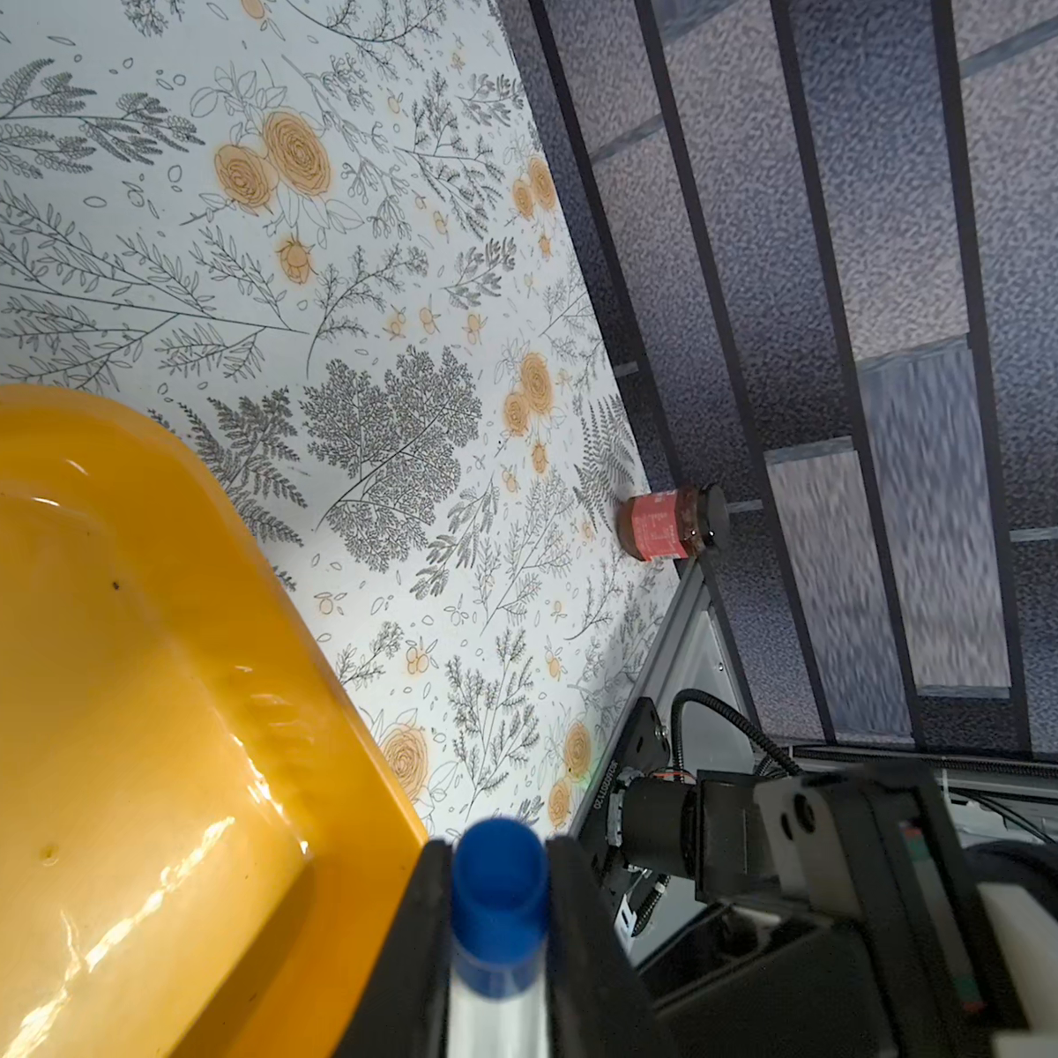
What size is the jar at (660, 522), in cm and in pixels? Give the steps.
Physical span ≈ 9.0 cm
Edges: (617, 526), (726, 518)
Span in pixels = √((726 - 617)² + (526 - 518)²) = 109 px
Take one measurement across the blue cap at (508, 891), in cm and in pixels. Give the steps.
Physical span ≈ 1.3 cm
Edges: (451, 891), (547, 891)
Span in pixels = 547 - 451 = 96 px
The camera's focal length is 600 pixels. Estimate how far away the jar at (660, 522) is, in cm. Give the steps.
Depth = focal length · physical span / span in pixels = 600 · 9.0 / 109 = 49.5 cm
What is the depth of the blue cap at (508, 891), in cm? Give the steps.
Depth = focal length · physical span / span in pixels = 600 · 1.3 / 96 = 8.1 cm
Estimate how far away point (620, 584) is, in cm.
53.4
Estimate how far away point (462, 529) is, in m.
0.375
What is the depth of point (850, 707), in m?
0.694
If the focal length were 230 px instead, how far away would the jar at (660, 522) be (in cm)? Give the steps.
Depth = focal length · physical span / span in pixels = 230 · 9.0 / 109 = 19.0 cm
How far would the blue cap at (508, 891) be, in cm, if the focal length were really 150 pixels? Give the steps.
Depth = focal length · physical span / span in pixels = 150 · 1.3 / 96 = 2.0 cm
